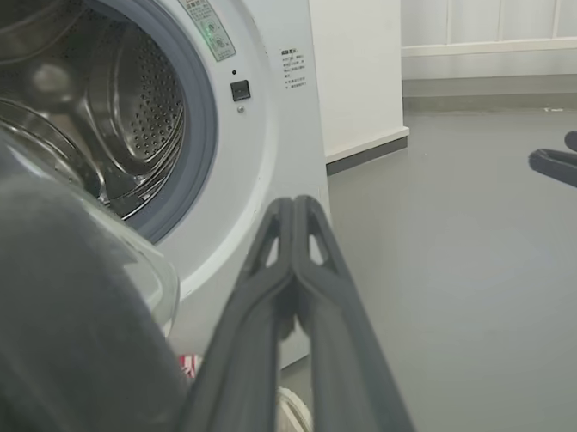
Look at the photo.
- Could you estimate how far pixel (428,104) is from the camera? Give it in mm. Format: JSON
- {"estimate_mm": 1702}
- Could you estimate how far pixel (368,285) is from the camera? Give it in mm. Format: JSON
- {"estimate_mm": 869}
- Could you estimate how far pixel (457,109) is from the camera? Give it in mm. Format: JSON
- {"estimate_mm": 1655}
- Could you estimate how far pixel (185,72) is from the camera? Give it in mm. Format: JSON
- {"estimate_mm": 462}
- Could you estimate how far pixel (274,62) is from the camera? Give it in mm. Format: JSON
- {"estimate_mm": 479}
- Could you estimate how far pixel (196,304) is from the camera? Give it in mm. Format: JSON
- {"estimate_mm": 572}
